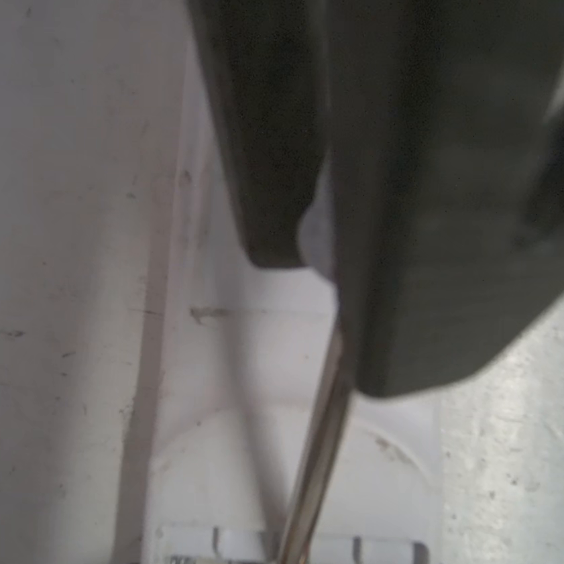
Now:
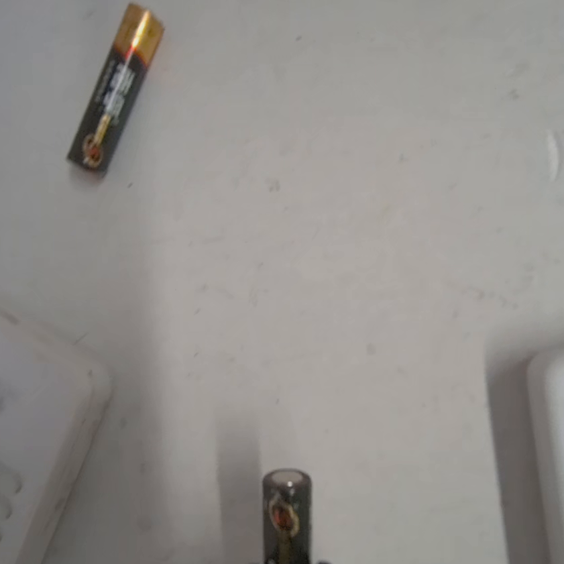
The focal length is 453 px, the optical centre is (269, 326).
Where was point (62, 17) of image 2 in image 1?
out of view
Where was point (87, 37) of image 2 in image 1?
out of view
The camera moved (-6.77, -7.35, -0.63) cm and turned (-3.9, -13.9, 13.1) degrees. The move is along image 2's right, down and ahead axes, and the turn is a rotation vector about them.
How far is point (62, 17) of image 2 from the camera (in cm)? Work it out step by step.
In image 1: out of view, so can't triangulate
Depth ~ 13.6 cm
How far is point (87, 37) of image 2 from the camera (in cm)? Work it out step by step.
In image 1: out of view, so can't triangulate
Depth ~ 13.4 cm
